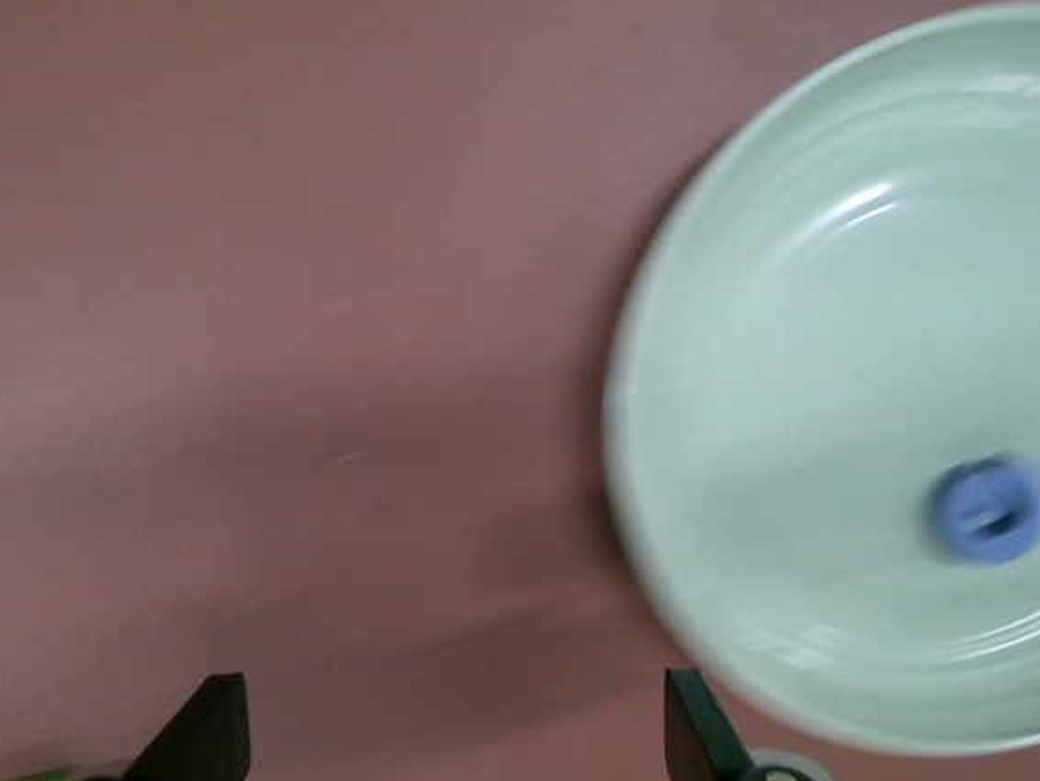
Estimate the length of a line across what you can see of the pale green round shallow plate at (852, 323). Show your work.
True span: about 18.2 cm
Edges: (843, 57), (843, 739)
Span in pixels = 739 - 57 = 682 px
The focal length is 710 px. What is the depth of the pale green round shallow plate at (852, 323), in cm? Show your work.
Distance = focal length * true span / span in pixels = 710 * 18.2 / 682 = 18.9 cm
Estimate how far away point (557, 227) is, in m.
0.202
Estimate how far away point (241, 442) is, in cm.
21.4
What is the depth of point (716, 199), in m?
0.183
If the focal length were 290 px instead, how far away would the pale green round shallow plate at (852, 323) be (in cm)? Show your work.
Distance = focal length * true span / span in pixels = 290 * 18.2 / 682 = 7.7 cm
